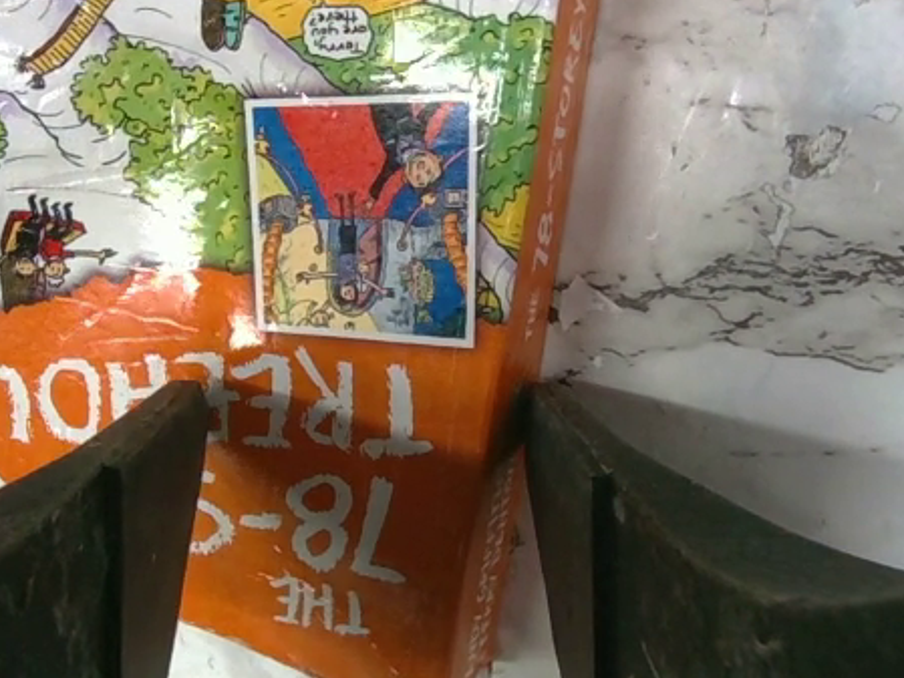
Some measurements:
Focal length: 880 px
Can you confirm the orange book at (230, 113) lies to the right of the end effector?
no
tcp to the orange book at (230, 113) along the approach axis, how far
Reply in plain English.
The forward distance from the fingertips along the tool axis to the orange book at (230, 113) is 2.9 cm.
